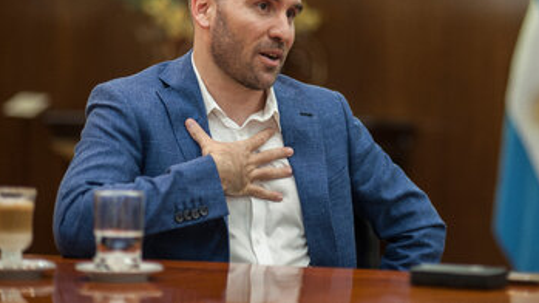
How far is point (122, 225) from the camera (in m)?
3.668
